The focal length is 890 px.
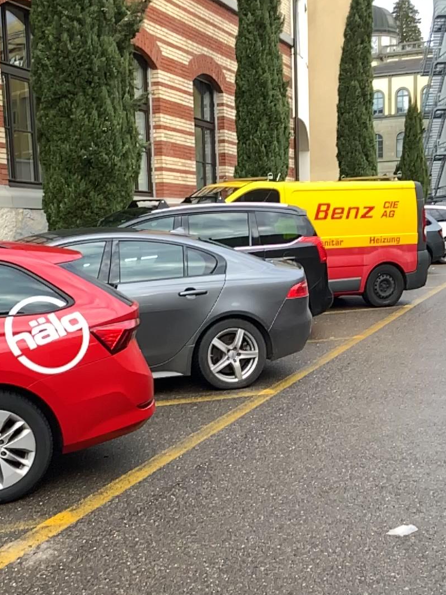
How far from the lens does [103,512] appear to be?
4509 mm

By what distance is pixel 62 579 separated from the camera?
146 inches

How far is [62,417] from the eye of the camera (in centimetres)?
486

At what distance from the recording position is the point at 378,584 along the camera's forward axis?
11.8 ft

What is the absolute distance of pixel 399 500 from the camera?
4.56 m
